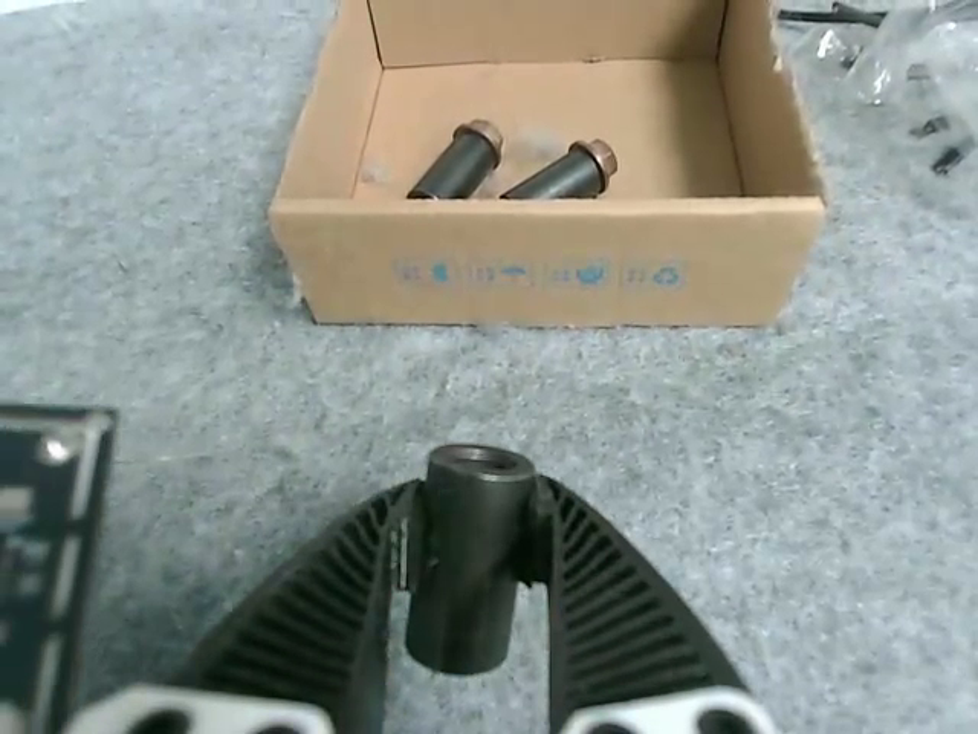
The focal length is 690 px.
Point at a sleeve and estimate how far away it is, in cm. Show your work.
Location: (466, 574)
Edges: (419, 553), (531, 569)
Span in the image = √((531 - 419)² + (569 - 553)²) = 113 px
True span ≈ 2.0 cm
Distance from the camera = focal length · true span / span in the image = 690 · 2.0 / 113 = 12.2 cm
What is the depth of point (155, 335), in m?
0.232
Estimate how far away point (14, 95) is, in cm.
32.0
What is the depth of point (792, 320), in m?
0.220
